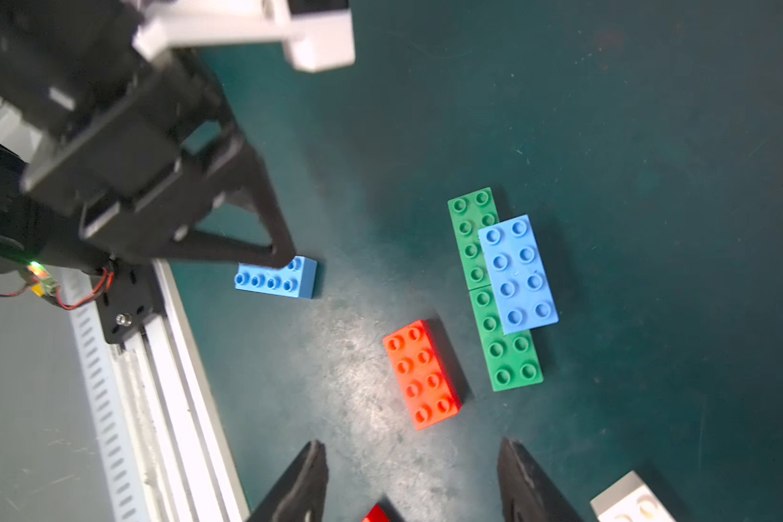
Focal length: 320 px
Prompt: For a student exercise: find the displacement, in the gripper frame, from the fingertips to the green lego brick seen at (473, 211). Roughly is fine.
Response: 5 centimeters to the right, 3 centimeters up, 17 centimeters forward

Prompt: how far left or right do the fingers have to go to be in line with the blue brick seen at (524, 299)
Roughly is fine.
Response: 7 centimeters to the right

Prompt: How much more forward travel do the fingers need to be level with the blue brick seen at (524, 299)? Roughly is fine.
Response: 11 centimeters

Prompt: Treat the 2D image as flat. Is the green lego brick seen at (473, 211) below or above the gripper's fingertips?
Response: above

